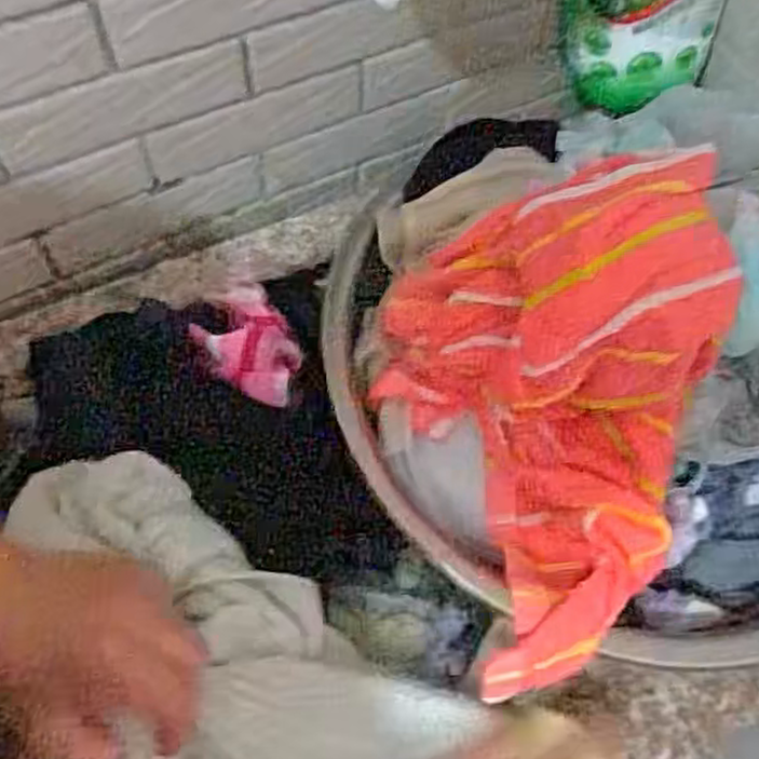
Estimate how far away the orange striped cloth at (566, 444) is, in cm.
40.3
